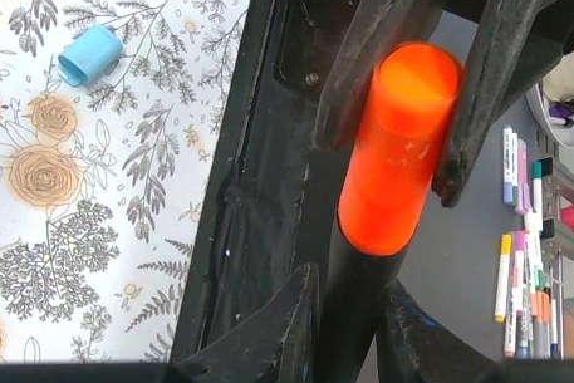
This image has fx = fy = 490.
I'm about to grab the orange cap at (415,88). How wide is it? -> ~0.015 meters
